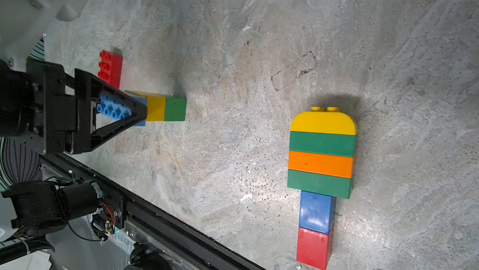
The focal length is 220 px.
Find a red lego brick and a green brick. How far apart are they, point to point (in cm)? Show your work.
Red lego brick: at (313, 245), depth ≈ 23.8 cm
Green brick: at (317, 183), depth ≈ 22.7 cm
Gap in the image plane ≈ 6.3 cm
Depth gap = 23.8 − 22.7 = 1.1 cm
Straight-line distance = √(gap in the image plane² + depth gap²) = √(6.3² + 1.1²) = 6.4 cm
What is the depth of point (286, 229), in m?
0.286
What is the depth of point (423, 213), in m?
0.213
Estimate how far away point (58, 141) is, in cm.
18.0
